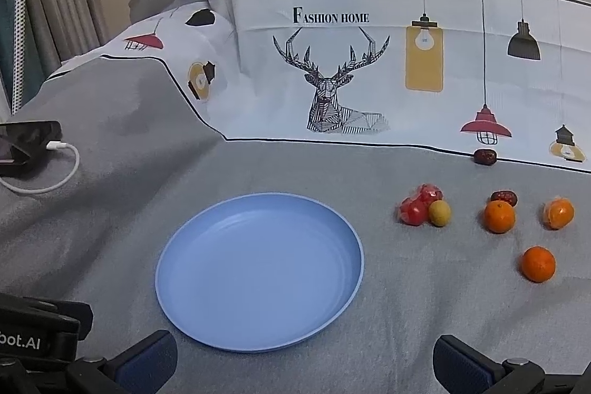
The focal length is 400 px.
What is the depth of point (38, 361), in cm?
11.8
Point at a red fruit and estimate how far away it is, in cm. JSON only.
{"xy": [413, 212], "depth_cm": 41.8}
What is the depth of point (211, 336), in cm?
33.0
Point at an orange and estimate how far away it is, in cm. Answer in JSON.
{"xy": [498, 217], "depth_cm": 39.2}
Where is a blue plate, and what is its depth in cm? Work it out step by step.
Location: (263, 269)
Endpoints: (158, 299), (361, 245)
Size in the image = sqrt((361 - 158)**2 + (299 - 245)**2) = 210 px
Real size ~ 19.6 cm
Depth = focal length * real size / size in the image = 400 * 19.6 / 210 = 37.3 cm
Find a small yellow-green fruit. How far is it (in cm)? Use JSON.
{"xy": [439, 210], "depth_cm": 41.2}
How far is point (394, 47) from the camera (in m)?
0.561
